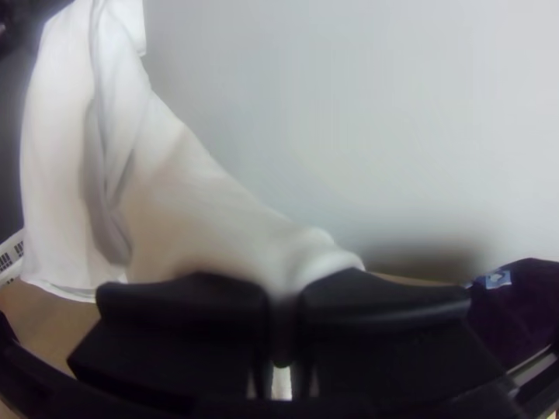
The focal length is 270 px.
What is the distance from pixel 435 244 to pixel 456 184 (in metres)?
0.157

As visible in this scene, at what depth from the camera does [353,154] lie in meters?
0.531

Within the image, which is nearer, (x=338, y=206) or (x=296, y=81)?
(x=296, y=81)

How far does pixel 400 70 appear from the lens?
1.330 ft

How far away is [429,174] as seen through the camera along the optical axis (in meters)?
0.477

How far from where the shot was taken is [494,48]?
293 millimetres

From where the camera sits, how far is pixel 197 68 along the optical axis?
1.918 feet

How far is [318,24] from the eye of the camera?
422 mm

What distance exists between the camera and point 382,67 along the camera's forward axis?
41.6 cm

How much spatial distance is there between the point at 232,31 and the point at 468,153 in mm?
571

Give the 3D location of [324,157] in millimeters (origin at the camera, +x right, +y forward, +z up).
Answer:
(98, 562, 112)

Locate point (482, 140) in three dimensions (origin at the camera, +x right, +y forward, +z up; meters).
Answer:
(0.391, 0.391, 0.119)

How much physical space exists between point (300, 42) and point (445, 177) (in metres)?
0.403

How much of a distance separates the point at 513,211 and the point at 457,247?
0.532 ft

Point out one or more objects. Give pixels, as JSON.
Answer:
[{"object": "t-shirt", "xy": [176, 202]}]

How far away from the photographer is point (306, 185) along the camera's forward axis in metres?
0.619

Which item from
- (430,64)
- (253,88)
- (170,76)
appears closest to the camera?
(430,64)

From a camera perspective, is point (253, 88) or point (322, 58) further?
point (253, 88)
